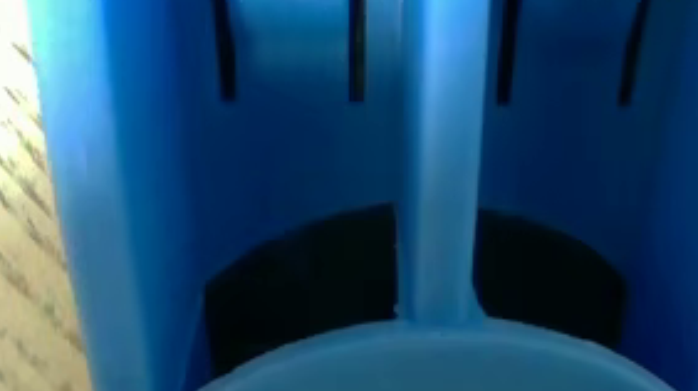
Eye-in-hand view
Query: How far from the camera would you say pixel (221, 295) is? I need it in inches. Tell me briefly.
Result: Estimated at 3.0 inches.
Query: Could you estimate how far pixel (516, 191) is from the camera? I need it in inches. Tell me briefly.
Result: Roughly 2.9 inches.
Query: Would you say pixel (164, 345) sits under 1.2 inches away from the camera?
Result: no
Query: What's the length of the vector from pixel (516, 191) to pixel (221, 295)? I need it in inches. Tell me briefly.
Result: About 1.1 inches.
